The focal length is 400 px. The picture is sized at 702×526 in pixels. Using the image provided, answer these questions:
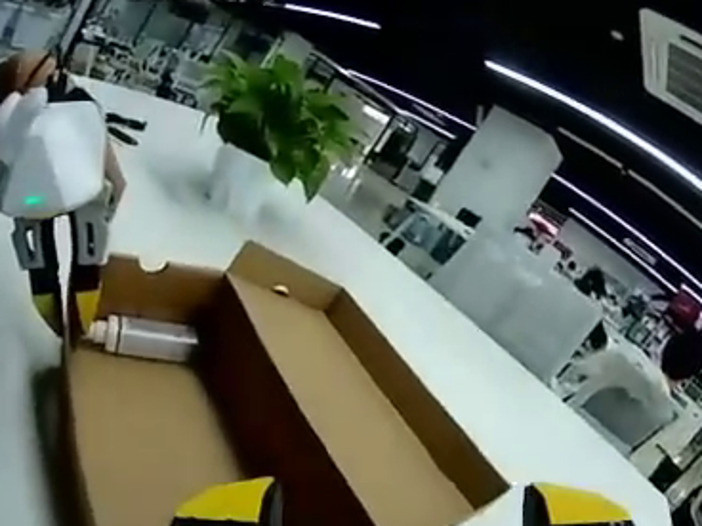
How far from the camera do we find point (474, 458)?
318 millimetres

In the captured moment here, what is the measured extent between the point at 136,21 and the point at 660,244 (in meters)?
7.462

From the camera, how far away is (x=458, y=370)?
0.707m

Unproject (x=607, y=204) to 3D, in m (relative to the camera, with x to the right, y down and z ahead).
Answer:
(3.208, -0.828, 4.331)

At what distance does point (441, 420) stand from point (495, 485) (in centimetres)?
8.1

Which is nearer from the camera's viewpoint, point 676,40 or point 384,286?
point 384,286

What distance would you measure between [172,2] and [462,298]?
574.6 cm

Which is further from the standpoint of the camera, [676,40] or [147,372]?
[676,40]

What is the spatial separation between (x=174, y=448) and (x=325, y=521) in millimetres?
134

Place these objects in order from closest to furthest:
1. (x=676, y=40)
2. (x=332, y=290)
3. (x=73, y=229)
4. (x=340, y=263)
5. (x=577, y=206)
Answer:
(x=73, y=229), (x=332, y=290), (x=340, y=263), (x=676, y=40), (x=577, y=206)

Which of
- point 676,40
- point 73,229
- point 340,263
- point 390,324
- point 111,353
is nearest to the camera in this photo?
point 73,229

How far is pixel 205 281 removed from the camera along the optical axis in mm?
369

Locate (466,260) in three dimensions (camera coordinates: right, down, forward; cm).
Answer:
(34.4, -1.2, 117.4)

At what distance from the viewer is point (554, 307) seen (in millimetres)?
1008

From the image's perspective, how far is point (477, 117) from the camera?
5136 mm

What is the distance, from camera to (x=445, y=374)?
2.180 ft

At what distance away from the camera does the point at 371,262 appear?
1.013m

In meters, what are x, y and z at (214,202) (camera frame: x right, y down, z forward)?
(-0.283, -0.129, 0.800)

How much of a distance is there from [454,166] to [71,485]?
5558 mm

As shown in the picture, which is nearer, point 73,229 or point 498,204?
point 73,229

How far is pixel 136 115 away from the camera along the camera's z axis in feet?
3.702

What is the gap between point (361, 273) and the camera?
89.0cm

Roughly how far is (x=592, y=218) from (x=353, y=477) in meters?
5.256
